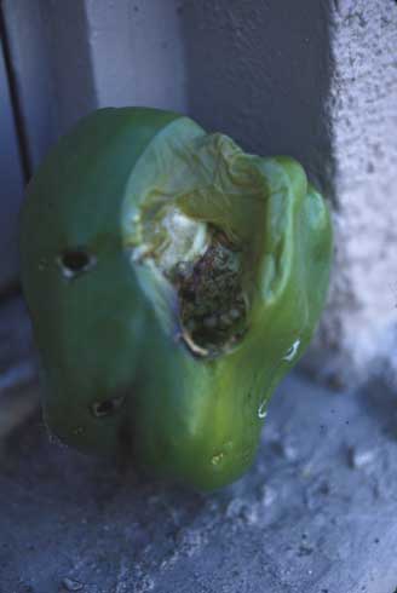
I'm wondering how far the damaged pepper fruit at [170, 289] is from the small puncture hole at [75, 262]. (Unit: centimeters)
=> Somewhere around 2.5 centimeters.
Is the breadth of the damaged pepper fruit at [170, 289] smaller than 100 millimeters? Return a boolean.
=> true
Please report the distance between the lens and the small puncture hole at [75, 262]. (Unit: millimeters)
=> I'd say 300 millimeters.
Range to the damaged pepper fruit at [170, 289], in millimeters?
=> It's 305 millimeters away.
